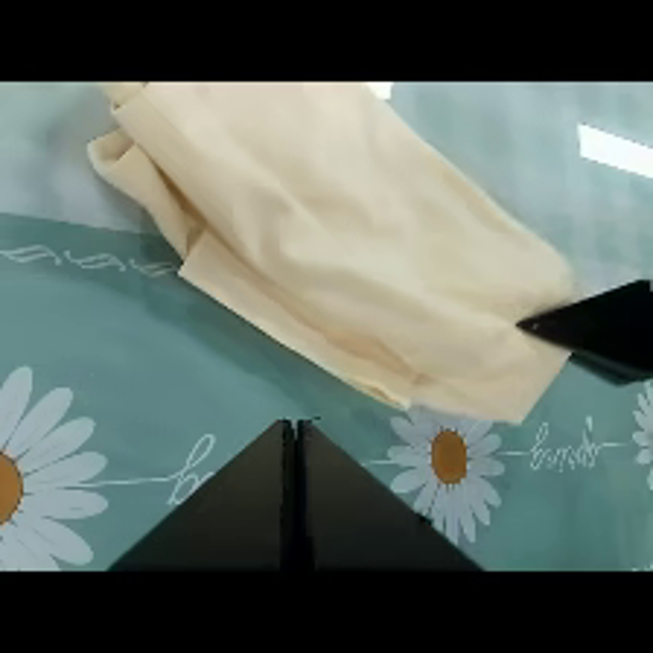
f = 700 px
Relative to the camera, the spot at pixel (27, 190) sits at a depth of 353 mm.
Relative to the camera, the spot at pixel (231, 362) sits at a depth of 409 mm.
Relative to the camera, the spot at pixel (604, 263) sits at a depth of 676 mm.
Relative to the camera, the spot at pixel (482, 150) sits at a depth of 587 mm.
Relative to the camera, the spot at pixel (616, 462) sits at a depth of 635 mm.
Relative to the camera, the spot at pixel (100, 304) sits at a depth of 367 mm.
